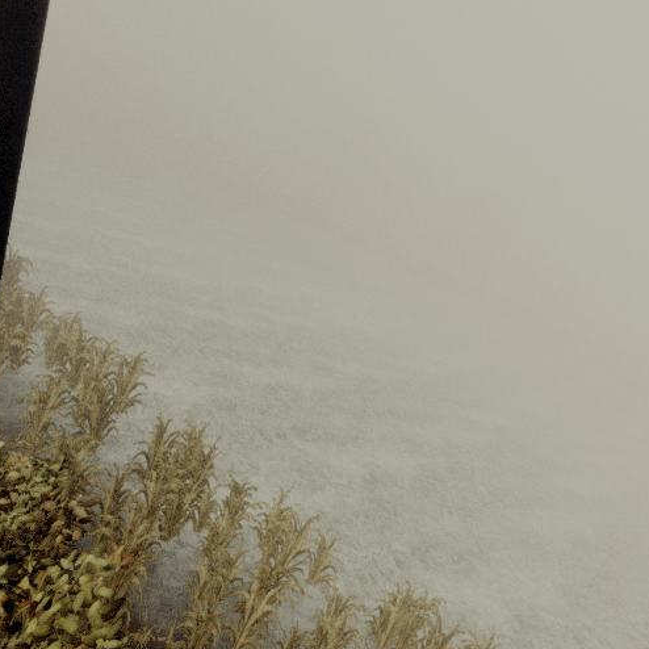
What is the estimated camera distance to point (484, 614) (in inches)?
363

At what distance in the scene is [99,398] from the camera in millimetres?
9940

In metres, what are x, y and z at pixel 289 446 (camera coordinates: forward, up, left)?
(12.58, -3.67, 1.01)

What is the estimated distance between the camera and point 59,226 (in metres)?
23.5

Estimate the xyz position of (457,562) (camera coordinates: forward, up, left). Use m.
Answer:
(10.45, -6.22, -3.50)

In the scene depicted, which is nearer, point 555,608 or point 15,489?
point 15,489

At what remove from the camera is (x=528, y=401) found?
25746 millimetres

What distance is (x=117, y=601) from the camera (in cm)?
364

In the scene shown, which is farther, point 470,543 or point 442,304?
point 442,304

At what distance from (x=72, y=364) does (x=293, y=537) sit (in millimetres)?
7130

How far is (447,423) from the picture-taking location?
59.1 feet

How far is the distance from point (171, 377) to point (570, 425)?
2317cm

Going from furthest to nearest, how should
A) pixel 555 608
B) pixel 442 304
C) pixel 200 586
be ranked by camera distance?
pixel 442 304, pixel 555 608, pixel 200 586

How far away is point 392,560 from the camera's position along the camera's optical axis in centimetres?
981

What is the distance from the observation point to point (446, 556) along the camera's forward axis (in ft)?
34.6

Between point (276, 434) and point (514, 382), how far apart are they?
21.5m

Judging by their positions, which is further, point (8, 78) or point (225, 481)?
point (225, 481)

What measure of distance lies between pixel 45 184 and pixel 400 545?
107ft

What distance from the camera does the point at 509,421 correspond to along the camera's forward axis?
21.2 meters

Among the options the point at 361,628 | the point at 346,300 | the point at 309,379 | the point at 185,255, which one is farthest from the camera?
the point at 346,300

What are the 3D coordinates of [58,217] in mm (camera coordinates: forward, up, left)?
(24823, 5893, 14671)

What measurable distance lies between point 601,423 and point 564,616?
2153 centimetres
